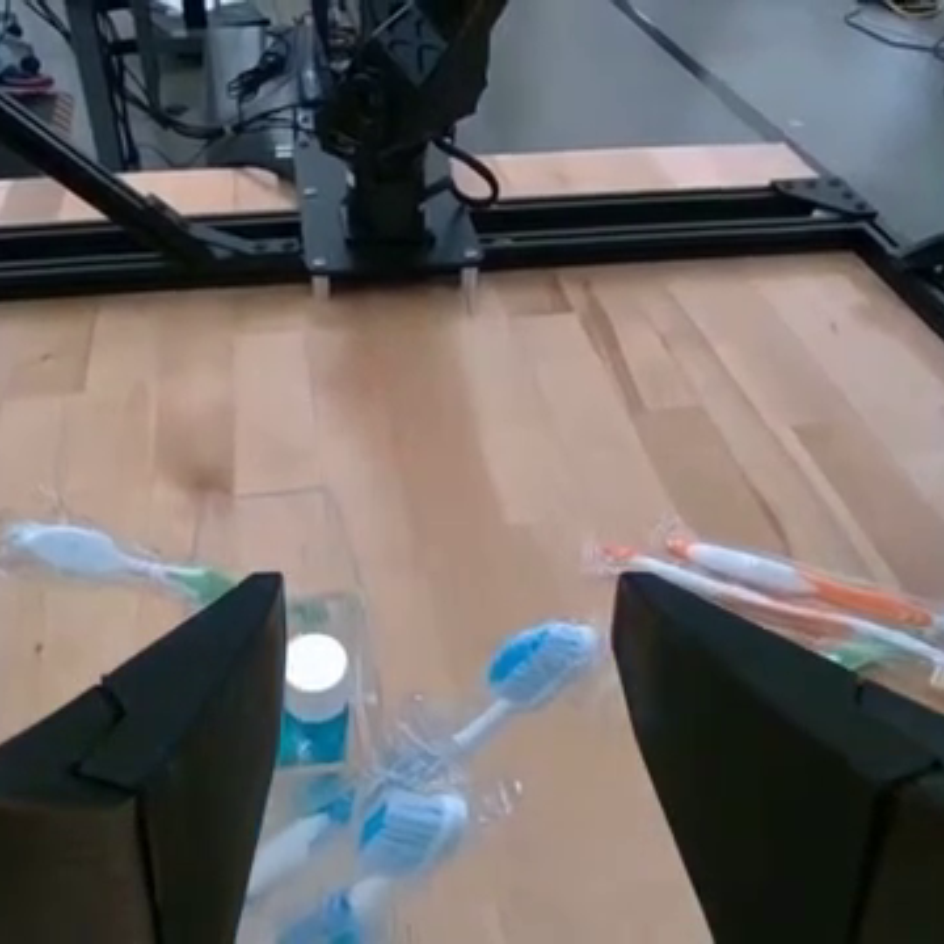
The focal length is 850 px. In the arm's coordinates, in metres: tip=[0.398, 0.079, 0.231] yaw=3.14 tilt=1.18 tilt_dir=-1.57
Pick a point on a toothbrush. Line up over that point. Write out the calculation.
Toothbrush: at (418, 822)
Going straight down, the gripper lands at: (443, 833)
Gap right in the image ~ -0.005 m
Gap up in the image ~ 0.003 m
Image right, in the arm's axes = (cos(yaw), sin(yaw)) = (cos(3.14), sin(3.14)) = (-1.000, 0.002)
Image up, in the arm's axes = (-sin(yaw), cos(yaw)) = (-0.002, -1.000)
Move = gap right * image right + gap up * image up = -0.005 * (-1.000, 0.002) + 0.003 * (-0.002, -1.000) = (0.005, -0.003) m
Goal = tip + move = (0.398, 0.079) + (0.005, -0.003) = (0.403, 0.076) m
Length of the move = sqrt(0.005**2 + (-0.003)**2) = 0.006 m
Lined up before moving (within 0.02 m)? 0.006 < 0.02, so yes
